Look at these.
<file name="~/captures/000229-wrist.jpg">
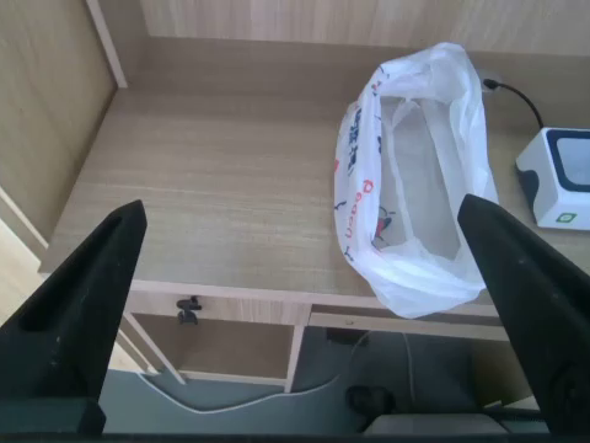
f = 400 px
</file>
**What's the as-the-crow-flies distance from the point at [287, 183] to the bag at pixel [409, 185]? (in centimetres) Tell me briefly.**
Roughly 16.0 centimeters in a straight line.

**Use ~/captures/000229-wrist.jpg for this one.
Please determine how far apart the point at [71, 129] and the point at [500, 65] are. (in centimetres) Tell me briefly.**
68.1 centimeters

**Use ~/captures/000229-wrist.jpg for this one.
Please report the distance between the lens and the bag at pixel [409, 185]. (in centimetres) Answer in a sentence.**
The depth is 55.0 centimeters.

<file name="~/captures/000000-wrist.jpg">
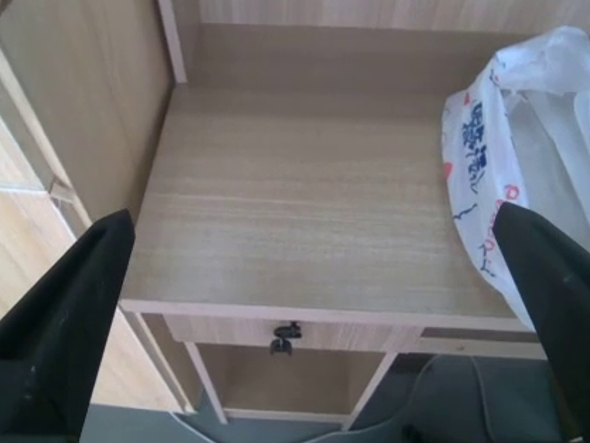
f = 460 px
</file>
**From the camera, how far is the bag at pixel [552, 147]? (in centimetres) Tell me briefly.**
Depth: 57.9 centimeters.

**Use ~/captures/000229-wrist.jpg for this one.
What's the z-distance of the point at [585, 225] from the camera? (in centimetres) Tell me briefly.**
51.8 centimeters from the camera.

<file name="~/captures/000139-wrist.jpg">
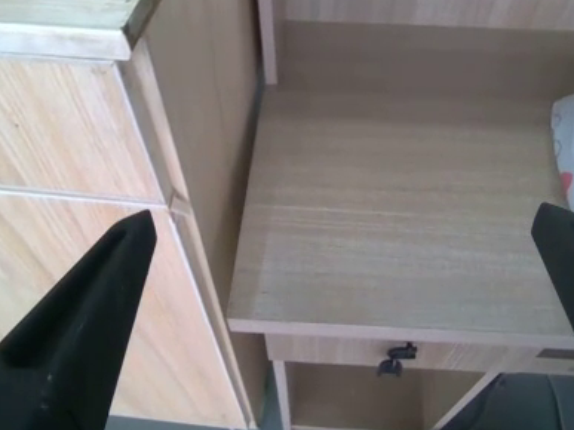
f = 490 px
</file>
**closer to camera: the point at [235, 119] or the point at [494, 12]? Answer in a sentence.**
The point at [235, 119] is the nearer one.

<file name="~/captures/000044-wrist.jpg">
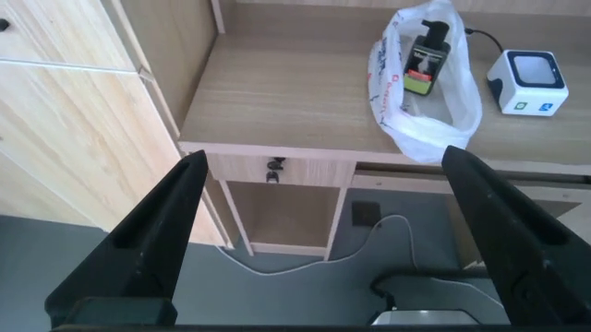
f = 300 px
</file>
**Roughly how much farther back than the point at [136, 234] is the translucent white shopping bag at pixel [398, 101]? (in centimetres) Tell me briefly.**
Estimated 37.4 centimeters.

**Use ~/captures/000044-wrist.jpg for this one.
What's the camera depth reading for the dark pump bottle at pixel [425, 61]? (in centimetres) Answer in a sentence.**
The camera is 54.3 centimeters from the dark pump bottle at pixel [425, 61].

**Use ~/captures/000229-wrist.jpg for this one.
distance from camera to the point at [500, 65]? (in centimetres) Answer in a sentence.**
The point at [500, 65] sits about 71.7 centimeters away.

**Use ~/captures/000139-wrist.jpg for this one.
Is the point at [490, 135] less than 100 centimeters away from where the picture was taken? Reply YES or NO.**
YES.

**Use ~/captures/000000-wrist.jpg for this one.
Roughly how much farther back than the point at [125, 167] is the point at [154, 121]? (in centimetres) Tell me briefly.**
Close to 7.8 centimeters.

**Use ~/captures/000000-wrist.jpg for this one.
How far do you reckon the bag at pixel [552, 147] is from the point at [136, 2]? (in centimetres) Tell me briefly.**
Approximately 49.9 centimeters.

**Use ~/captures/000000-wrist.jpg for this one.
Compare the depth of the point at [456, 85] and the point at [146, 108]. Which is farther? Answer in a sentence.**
The point at [456, 85] is farther.

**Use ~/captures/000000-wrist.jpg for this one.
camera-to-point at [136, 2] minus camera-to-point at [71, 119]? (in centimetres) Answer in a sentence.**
The point at [136, 2] is farther by 10.7 centimeters.

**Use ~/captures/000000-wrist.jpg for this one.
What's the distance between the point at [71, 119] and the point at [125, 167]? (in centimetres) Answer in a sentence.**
That's roughly 12.2 centimeters.

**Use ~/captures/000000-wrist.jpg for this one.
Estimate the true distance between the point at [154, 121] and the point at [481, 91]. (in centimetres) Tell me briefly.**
Around 38.1 centimeters.

